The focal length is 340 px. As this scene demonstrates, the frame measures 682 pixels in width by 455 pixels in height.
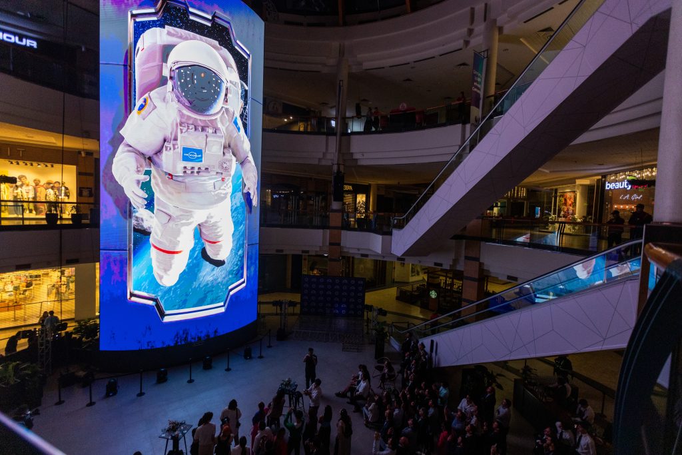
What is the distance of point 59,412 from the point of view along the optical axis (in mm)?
7555

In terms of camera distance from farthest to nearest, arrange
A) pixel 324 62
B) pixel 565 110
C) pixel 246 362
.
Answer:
pixel 324 62, pixel 246 362, pixel 565 110

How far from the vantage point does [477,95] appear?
419 inches

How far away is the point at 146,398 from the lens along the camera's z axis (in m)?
8.38

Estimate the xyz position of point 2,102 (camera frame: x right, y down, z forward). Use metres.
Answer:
(-8.52, -3.13, 8.44)

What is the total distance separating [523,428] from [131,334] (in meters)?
10.2

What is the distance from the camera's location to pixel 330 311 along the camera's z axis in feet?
45.7

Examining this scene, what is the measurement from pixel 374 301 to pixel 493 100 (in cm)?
1218

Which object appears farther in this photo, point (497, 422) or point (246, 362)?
point (246, 362)

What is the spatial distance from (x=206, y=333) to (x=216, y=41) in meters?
8.77

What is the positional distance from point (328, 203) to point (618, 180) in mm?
14442

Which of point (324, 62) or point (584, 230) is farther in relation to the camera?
point (324, 62)

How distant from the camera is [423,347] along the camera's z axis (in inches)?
370

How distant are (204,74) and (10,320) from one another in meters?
12.0

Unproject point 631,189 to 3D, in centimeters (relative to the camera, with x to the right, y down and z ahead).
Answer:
(1257, -165, 1453)

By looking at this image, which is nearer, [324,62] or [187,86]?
[187,86]

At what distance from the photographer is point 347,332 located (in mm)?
12680

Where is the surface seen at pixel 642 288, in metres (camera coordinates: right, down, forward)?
(3.08, 0.62, 3.43)

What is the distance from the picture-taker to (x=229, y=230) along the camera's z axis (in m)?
10.6

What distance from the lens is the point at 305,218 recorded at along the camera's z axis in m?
15.5

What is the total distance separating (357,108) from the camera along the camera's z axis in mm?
16734

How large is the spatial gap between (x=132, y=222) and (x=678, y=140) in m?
10.5

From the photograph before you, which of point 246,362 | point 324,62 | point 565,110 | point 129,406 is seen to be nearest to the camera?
point 565,110
